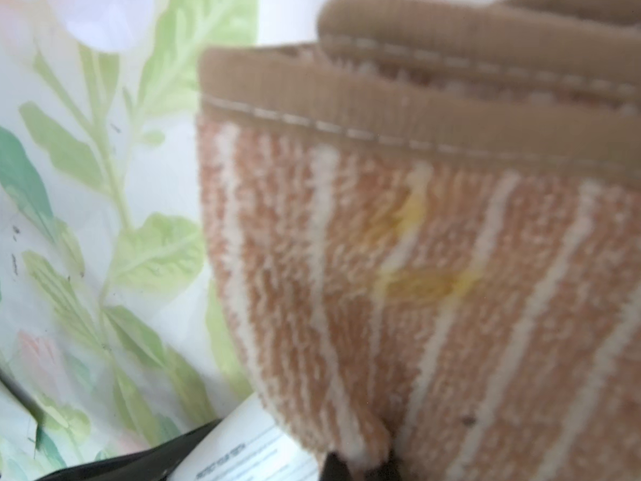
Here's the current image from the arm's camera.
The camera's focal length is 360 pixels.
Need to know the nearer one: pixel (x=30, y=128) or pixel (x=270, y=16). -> pixel (x=270, y=16)
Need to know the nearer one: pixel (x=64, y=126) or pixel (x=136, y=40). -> pixel (x=136, y=40)
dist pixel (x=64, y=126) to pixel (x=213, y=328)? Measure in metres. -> 0.090
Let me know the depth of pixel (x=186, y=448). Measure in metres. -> 0.148
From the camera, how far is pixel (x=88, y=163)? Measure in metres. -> 0.147
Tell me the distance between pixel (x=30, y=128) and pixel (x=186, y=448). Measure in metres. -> 0.133
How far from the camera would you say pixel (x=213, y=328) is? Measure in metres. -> 0.144
